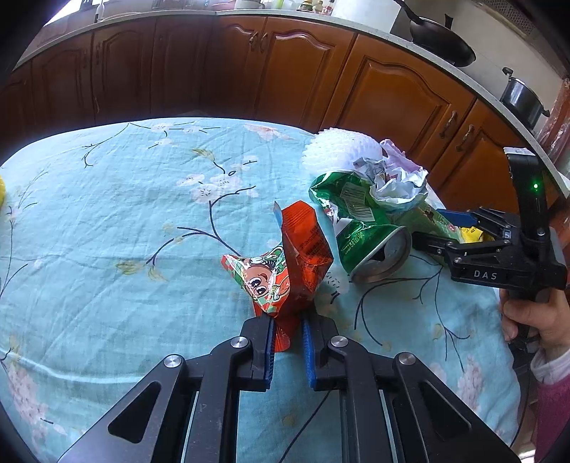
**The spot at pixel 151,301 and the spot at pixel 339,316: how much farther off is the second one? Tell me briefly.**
Estimated 26 millimeters.

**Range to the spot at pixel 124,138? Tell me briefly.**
Its depth is about 217 millimeters.

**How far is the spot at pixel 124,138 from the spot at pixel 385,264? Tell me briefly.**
roughly 324 millimeters

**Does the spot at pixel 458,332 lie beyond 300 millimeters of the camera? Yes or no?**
no

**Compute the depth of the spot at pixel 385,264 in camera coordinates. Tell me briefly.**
The depth is 157 millimeters.

